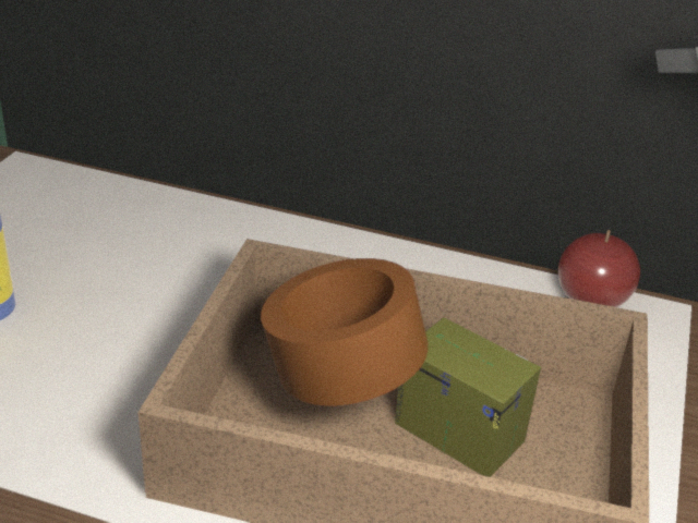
- I want to know how far the box @ (469, 398) is from the camera. [millimeters] Digits only.
= 631
- what is distance of the surface at (226, 341) to the camera
[millimeters] Digits only.
= 708
- the camera and the surface at (200, 420) less than 1000 millimeters apart? True or false?
= true
- How much is the distance from the surface at (371, 463) to the box @ (469, 398) (millimeters)? Digits only.
= 99
- I'm wondering how far the surface at (226, 341) is from the surface at (509, 231). [millimeters] Digits only.
= 584
- The surface at (343, 296): more than 300 millimeters from the lens or not? True or false?
= true
- Compare the depth of the surface at (371, 463) and the surface at (104, 466). Which is farther?
= surface at (104, 466)
- How far off is the surface at (579, 470) from whoever took this picture (millimeters)? Digits only.
= 665
